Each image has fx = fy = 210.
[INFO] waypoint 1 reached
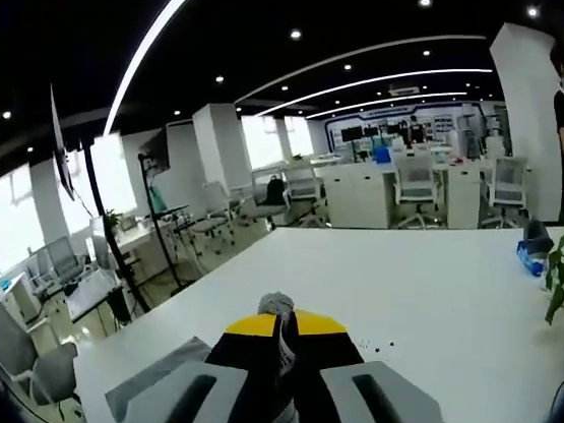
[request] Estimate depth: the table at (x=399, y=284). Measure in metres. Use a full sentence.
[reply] Looking through the camera, the table at (x=399, y=284) is about 0.51 m away.
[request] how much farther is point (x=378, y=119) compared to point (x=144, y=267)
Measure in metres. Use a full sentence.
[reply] The difference in camera distance, point (x=378, y=119) minus point (x=144, y=267), is 2.53 m.
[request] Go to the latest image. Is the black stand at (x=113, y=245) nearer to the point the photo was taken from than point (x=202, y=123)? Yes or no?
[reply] yes
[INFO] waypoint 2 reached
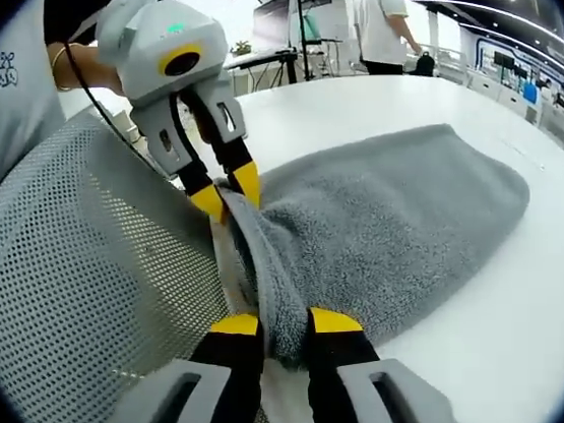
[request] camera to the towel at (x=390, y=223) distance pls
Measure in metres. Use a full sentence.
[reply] The depth at the towel at (x=390, y=223) is 0.15 m.
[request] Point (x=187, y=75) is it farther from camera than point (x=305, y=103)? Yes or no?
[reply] no
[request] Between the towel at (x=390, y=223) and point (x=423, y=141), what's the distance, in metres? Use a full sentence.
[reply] The Euclidean distance from the towel at (x=390, y=223) to point (x=423, y=141) measures 0.14 m.
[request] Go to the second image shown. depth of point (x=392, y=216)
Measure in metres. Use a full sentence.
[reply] Looking through the camera, point (x=392, y=216) is about 0.16 m away.
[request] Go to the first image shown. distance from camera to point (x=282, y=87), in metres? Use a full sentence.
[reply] The estimated depth of point (x=282, y=87) from the camera is 4.57 m.
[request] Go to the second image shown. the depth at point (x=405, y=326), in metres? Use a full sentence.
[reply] Along the camera's viewing axis, point (x=405, y=326) is 0.11 m out.
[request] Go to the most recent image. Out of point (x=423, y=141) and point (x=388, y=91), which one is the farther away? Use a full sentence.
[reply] Looking at point (x=423, y=141) and point (x=388, y=91), the one further back is point (x=388, y=91).
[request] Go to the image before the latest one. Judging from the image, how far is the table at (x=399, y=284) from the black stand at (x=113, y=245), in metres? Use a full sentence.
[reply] distance from the table at (x=399, y=284) to the black stand at (x=113, y=245) is roughly 1.04 m
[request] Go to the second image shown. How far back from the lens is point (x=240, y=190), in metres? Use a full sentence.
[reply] The camera is separated from point (x=240, y=190) by 0.18 m.
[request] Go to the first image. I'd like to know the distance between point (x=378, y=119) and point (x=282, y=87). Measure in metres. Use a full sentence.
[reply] Measured point to point, point (x=378, y=119) and point (x=282, y=87) are 2.90 m apart.
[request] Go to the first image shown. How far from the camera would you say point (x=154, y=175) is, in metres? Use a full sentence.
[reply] Seen from the camera, point (x=154, y=175) lies at a depth of 1.70 m.
